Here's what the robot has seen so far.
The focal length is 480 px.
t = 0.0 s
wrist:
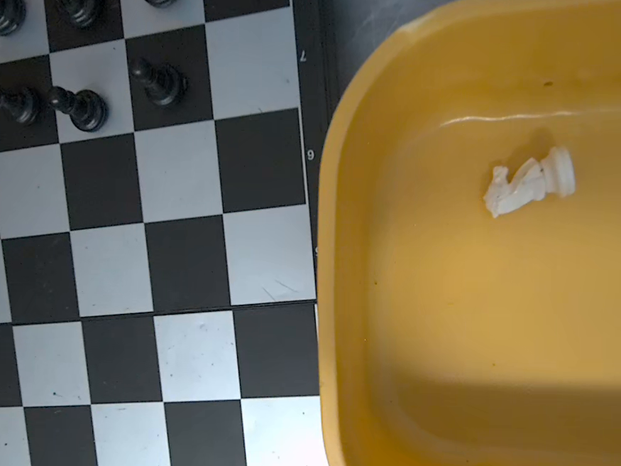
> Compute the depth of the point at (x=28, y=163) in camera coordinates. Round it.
around 22 cm
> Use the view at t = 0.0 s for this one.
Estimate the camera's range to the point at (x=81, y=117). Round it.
around 20 cm
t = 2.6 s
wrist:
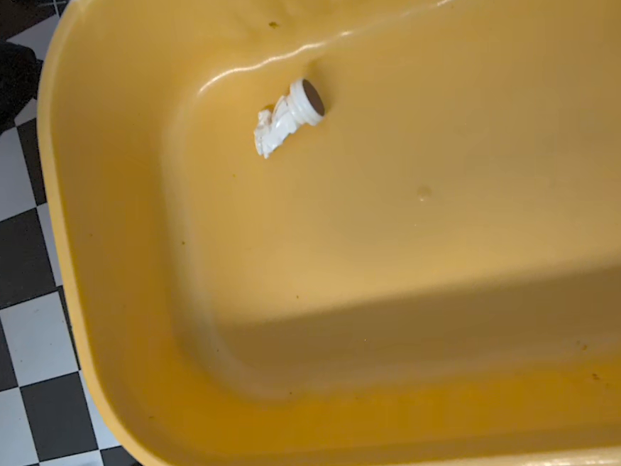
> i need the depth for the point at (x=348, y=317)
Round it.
around 20 cm
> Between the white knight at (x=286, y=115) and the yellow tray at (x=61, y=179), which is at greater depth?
the white knight
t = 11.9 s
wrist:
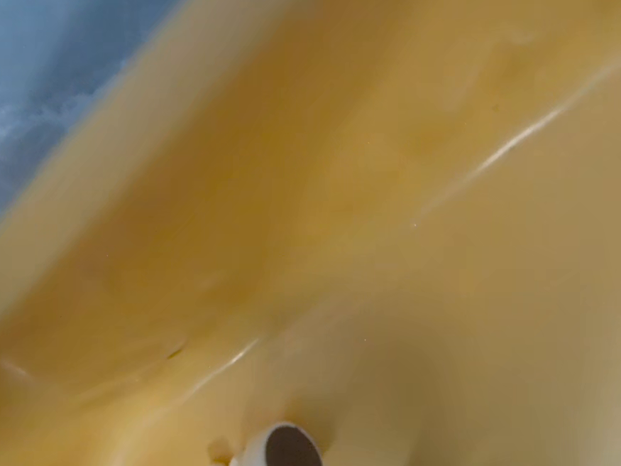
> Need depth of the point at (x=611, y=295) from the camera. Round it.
around 8 cm
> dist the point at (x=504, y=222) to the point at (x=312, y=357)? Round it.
around 4 cm
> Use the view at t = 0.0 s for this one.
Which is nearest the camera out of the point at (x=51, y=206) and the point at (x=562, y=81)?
the point at (x=562, y=81)
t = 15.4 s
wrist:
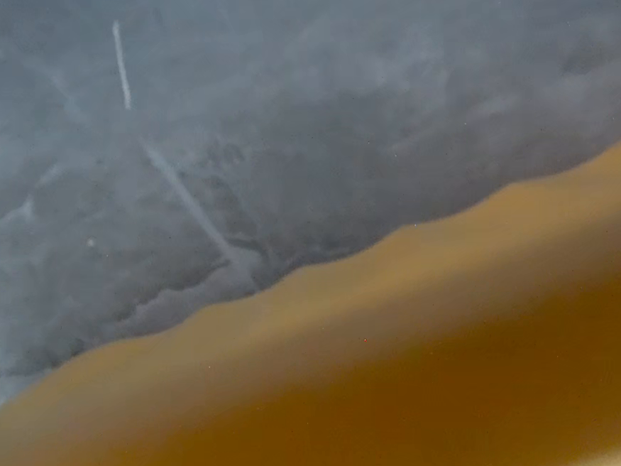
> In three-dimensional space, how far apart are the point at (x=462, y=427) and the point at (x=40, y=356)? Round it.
around 8 cm
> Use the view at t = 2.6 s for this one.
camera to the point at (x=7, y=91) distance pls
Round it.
around 19 cm
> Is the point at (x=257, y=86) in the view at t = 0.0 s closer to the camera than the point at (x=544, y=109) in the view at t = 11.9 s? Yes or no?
no
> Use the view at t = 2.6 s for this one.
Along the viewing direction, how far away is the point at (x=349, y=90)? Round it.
around 20 cm
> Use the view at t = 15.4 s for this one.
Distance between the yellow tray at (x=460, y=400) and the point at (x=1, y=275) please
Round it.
around 8 cm
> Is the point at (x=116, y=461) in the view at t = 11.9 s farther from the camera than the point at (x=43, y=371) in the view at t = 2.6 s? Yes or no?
no
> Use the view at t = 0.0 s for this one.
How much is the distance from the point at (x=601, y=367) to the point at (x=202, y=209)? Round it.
around 17 cm
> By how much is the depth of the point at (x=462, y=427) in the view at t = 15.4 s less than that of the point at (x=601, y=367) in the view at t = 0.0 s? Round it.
11 cm
